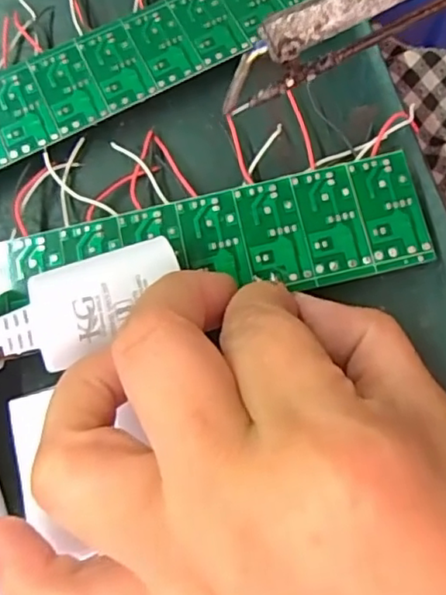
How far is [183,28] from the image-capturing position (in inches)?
8.52

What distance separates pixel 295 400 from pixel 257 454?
0.042ft

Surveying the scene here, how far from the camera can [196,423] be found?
13.3cm

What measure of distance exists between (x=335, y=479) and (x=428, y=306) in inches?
3.93

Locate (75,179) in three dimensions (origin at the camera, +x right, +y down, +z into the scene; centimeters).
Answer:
(-5.7, -4.6, 22.3)

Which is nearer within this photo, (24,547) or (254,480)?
(254,480)

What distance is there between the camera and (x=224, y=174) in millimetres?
223

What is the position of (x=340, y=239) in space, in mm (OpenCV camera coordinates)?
(39, -21, 198)

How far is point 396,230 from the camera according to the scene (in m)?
0.197

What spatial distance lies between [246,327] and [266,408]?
0.077ft

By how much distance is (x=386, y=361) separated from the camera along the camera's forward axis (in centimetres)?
17.1

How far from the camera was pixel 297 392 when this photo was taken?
0.440 ft

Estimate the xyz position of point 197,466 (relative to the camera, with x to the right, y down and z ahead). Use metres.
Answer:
(-0.005, 0.032, 0.133)

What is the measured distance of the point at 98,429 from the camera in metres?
0.146

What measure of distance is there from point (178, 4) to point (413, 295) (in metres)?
0.143

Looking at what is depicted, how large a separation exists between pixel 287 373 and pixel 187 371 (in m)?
0.022

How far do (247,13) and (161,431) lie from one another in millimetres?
162

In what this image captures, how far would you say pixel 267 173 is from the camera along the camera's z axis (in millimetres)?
219

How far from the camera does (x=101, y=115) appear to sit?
0.213 metres
